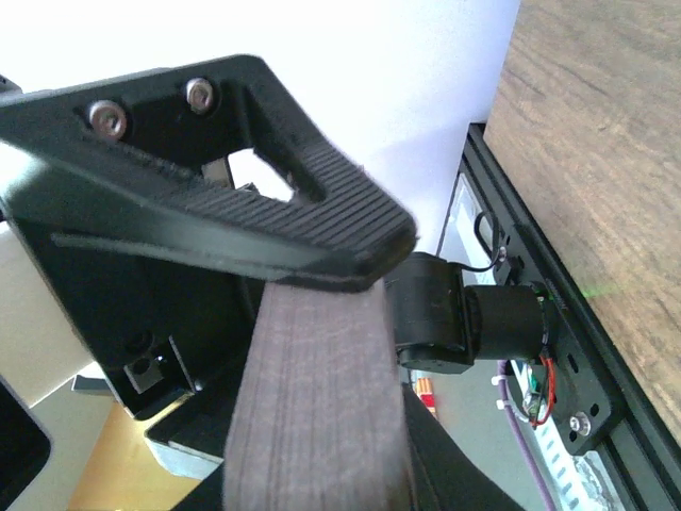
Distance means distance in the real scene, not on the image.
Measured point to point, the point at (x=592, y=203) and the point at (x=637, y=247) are 5.5 centimetres apart.
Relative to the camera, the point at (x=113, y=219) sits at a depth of 7.1 centimetres.
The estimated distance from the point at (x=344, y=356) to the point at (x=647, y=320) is 26.0 centimetres.
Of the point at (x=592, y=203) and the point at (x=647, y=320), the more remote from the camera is the point at (x=592, y=203).
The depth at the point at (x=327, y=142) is 8.5 centimetres.
